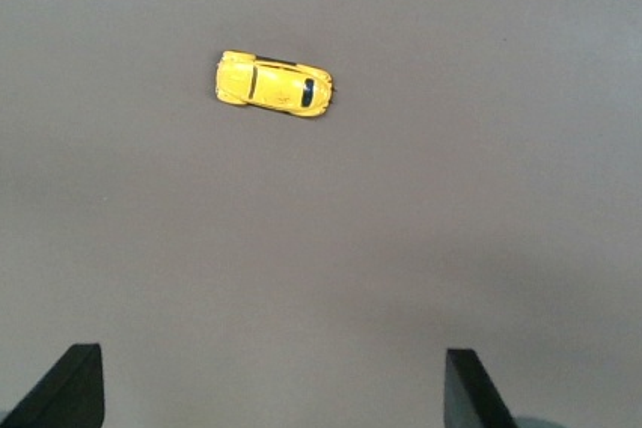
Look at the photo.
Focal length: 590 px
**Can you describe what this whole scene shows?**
A yellow toy car lies on a plain grey surface, seen from above. Two dark gripper fingers reach in from the bottom edge, one on the left and one on the right. The rest of the surface looks empty.

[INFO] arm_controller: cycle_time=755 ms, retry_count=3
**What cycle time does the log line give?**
755 ms

**Operator question: how far should I jog the arm left/right and up/down to center on the car at column 273, row 86?**
2.5 cm to the left, 7.3 cm up

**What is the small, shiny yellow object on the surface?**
A toy car

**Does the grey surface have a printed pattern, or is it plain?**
It is plain

**Distance from the jaw tips to the car at column 273, row 86 along the approach axis?**
about 37.1 cm

